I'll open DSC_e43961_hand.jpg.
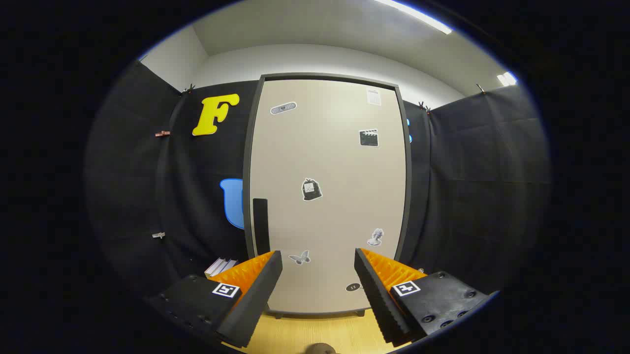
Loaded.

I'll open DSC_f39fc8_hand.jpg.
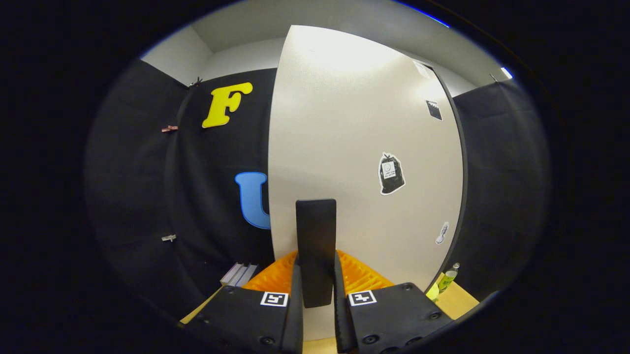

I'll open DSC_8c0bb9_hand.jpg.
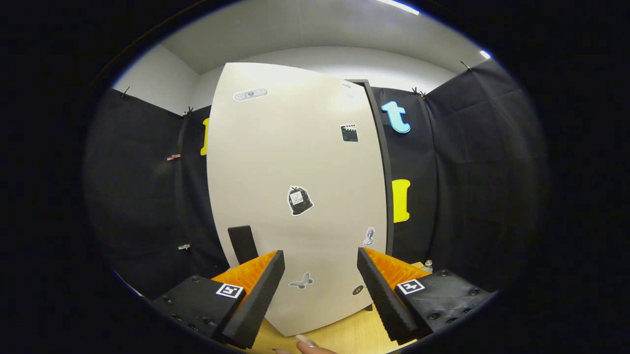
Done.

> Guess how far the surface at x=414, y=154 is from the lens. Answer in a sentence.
The surface at x=414, y=154 sits 93.8 cm from the camera.
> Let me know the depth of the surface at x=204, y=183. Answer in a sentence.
The surface at x=204, y=183 lies at roughly 76.8 cm from the camera.
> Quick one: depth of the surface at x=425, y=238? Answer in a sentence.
From the viewpoint of this photo, the surface at x=425, y=238 is 94.7 cm away.
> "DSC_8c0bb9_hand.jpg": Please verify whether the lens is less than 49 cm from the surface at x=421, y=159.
no
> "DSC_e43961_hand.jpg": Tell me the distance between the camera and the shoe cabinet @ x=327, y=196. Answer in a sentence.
The camera sees the shoe cabinet @ x=327, y=196 at a depth of 31.6 cm.
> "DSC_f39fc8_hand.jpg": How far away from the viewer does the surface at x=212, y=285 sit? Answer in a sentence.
Looking through the camera, the surface at x=212, y=285 is about 59.7 cm away.
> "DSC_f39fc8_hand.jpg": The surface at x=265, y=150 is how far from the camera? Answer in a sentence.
The camera sees the surface at x=265, y=150 at a depth of 68.0 cm.
